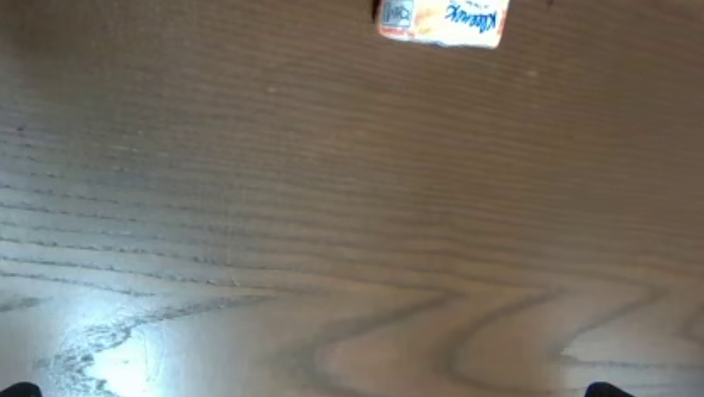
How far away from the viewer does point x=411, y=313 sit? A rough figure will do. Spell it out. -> three hundred twenty-one millimetres
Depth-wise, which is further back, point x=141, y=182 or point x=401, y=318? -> point x=401, y=318
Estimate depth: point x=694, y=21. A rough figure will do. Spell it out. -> three hundred sixty-three millimetres
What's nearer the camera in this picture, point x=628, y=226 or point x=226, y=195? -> point x=226, y=195
